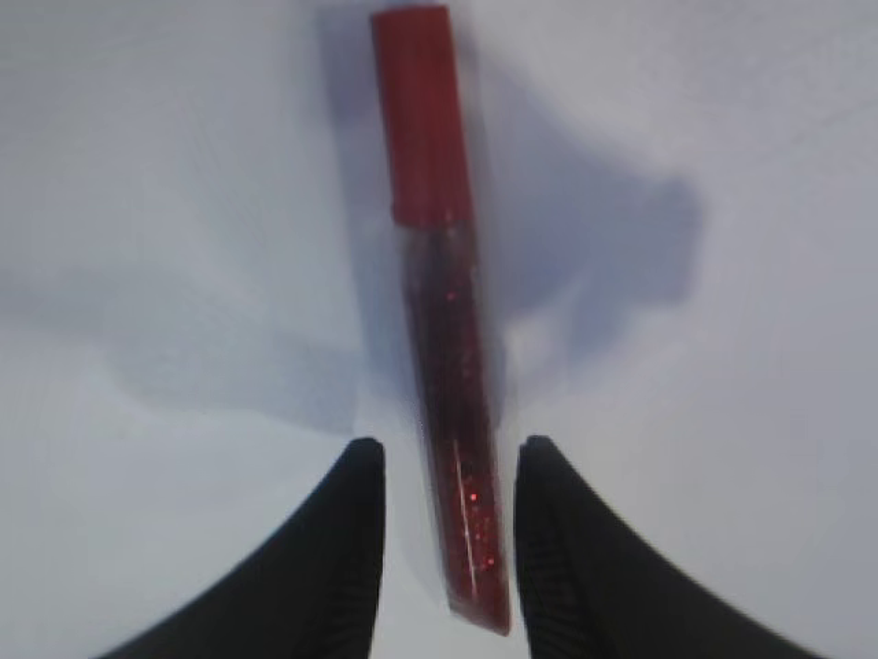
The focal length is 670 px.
To aim at the tube, where should the TCP go, across and up or down? [cm] Digits only. Use signs: + is right and down. -0.3, -2.7
How far forward of the tool tip is the tube, along the tool axis? [cm] Digits only. 1.4
